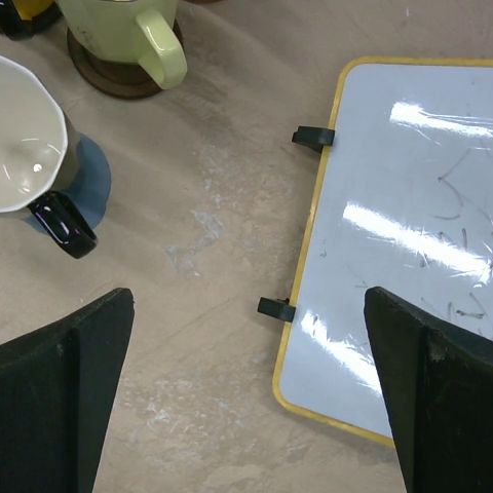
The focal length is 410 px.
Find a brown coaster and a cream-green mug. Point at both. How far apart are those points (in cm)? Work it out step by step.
Brown coaster: at (124, 81), depth ≈ 32.2 cm
Cream-green mug: at (122, 31), depth ≈ 24.4 cm
Offset in the image plane ≈ 2.3 cm
Depth offset = 32.2 - 24.4 = 7.8 cm
Straight-line distance = √(offset in the image plane² + depth offset²) = √(2.3² + 7.8²) = 8.1 cm
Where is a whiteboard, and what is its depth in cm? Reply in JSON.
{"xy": [446, 202], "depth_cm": 30.2}
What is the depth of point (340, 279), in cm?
32.4
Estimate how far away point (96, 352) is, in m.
0.114
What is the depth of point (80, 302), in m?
0.325
